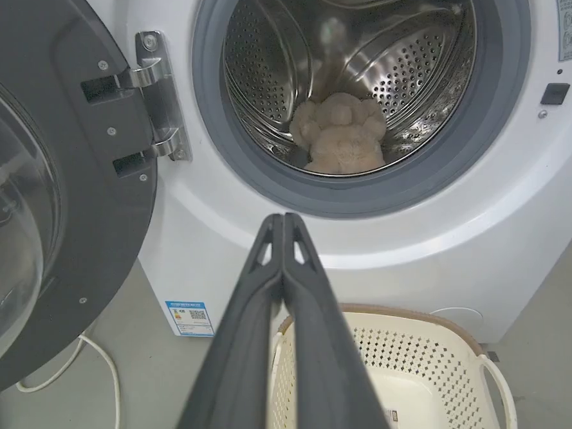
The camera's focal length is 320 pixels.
How far from the camera would you say the spot at x=29, y=76 is? [cm] Number only.
23.2

How far from the camera would you say the spot at x=374, y=73 is? [cm] Number only.
66.5

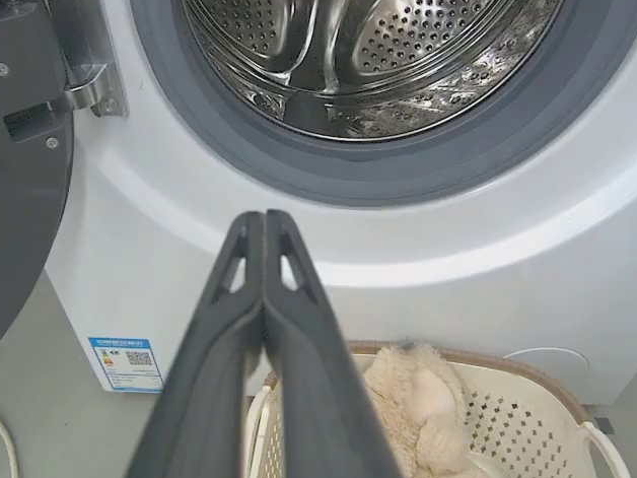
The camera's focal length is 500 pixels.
How far from the camera would you say the spot at x=560, y=47 is? [cm] Number only.
36.8

How far from the camera would you say the spot at x=91, y=305 is? [cm] Number only.
49.7

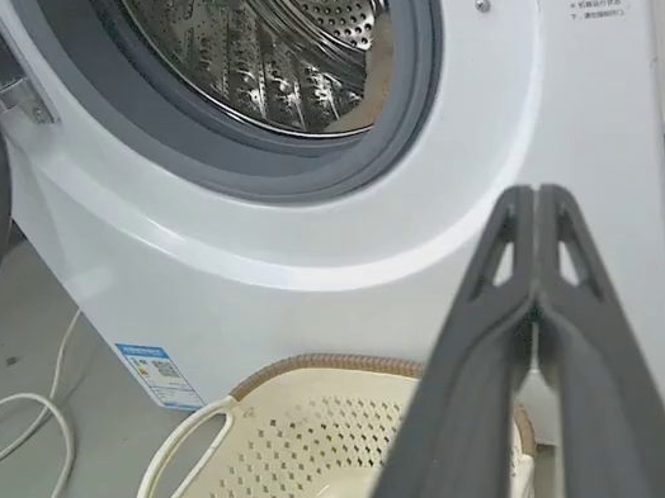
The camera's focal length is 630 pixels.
How far from the camera would you say the spot at x=3, y=19 is? [cm] Number only.
55.0

How far from the camera would you say the spot at x=84, y=435 is? [cm] Number only.
92.9

